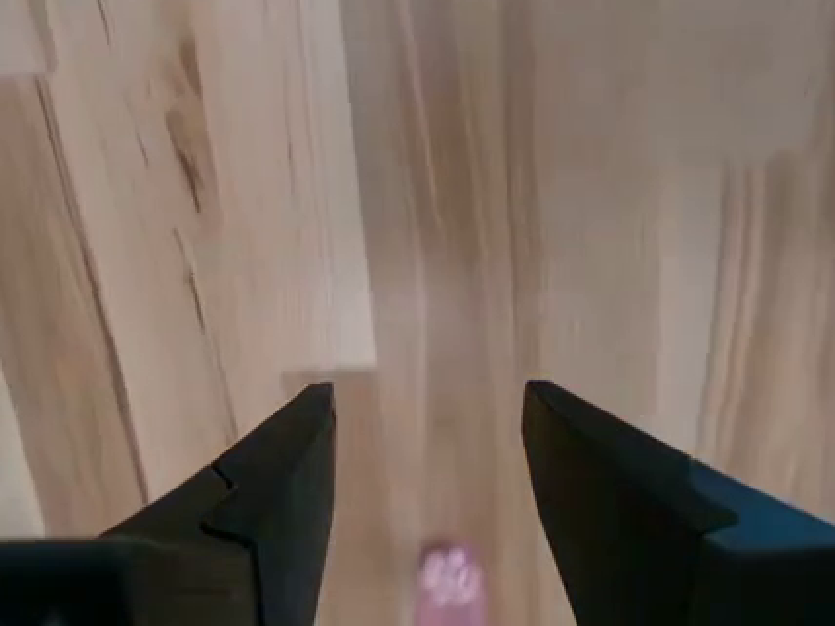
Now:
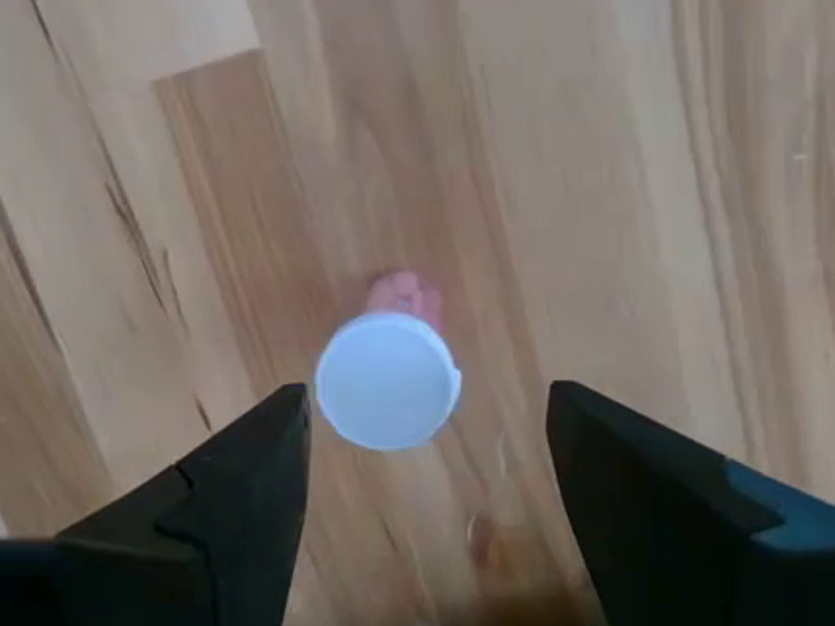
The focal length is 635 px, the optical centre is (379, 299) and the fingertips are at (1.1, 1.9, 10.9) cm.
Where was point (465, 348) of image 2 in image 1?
[493, 615]
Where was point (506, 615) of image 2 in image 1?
out of view
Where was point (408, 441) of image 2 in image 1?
out of view
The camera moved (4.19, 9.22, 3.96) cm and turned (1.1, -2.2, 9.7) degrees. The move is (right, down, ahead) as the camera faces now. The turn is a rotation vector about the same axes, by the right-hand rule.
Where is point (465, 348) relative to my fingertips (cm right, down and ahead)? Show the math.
Match in image 1: (493, 615)
Lens distortion: small
Without the rotation = (493, 615) rotated by (-1.1, 2.2, -9.7) degrees = (573, 607)
Parallax in y = 607 - 348 = 259 px
Pixels from centre = 607 - 299 = 308 px
Depth = (focal length · move down - pixels from centre · move ahead) / parallax = (635 · 9.22 - 308 · 3.96) / 259 = (5854.7 - 1219.68) / 259 = 4635.02 / 259 = 17.9 cm
Right of the camera = (x - centre x) · depth / focal length = (465 - 379) · 17.9 / 635 = 2.4 cm
Down from the camera = (y - centre y) · depth / focal length = (348 - 299) · 17.9 / 635 = 1.4 cm
From the fingertips = (right, down, depth) - fingertips = (2.4, 1.4, 17.9) - (1.1, 1.9, 10.9) = (1.3, -0.5, 7.0) cm
Between the fingers? no
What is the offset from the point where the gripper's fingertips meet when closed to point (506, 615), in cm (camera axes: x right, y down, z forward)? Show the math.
Match in image 1: out of view, so can't triangulate
Depth by eye ≈ 20.0 cm
Right of the camera = (x - centre x) · depth / focal length = (506 - 379) · 20.0 / 635 = 4.0 cm
Down from the camera = (y - centre y) · depth / focal length = (615 - 299) · 20.0 / 635 = 10.0 cm
From the fingertips = (right, down, depth) - fingertips = (4.0, 10.0, 20.0) - (1.1, 1.9, 10.9) = (2.9, 8.1, 9.1) cm
Between the fingers? no
